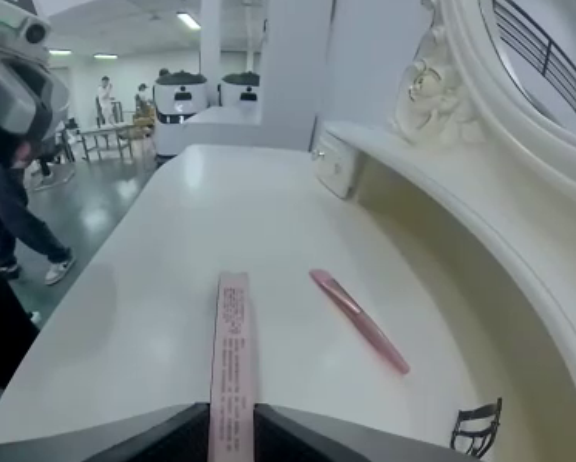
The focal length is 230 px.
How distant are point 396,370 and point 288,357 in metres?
0.077

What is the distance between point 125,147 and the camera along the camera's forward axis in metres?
3.144

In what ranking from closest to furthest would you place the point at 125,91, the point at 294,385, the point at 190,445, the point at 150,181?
the point at 190,445 < the point at 294,385 < the point at 150,181 < the point at 125,91

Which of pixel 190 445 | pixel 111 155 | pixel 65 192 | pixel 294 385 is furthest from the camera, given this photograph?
pixel 111 155

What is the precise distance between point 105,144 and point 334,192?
166.16 inches

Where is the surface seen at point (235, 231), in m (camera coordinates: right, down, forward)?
(-0.055, -0.001, 0.244)

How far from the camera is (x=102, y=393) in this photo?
79 mm

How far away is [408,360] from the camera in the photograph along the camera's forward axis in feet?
0.478

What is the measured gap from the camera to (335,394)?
11.5cm

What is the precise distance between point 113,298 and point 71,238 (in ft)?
6.309

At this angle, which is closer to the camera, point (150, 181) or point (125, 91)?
point (150, 181)

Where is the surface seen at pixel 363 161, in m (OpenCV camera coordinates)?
(0.108, -0.101, 0.341)

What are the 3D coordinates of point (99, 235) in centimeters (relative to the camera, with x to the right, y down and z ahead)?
(-138.9, -3.6, 139.9)

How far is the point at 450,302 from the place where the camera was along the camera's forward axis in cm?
21.3

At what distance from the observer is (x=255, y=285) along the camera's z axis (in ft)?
0.592

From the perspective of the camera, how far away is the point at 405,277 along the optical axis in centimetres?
23.2

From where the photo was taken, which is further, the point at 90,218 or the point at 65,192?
the point at 65,192

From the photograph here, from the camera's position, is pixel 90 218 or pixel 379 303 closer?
pixel 379 303

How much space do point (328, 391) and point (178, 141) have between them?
104.27 inches

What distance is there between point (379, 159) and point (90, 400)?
1.117 ft

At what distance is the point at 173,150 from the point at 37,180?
2.163 m

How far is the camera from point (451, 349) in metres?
0.161

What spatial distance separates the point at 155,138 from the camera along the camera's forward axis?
7.480ft
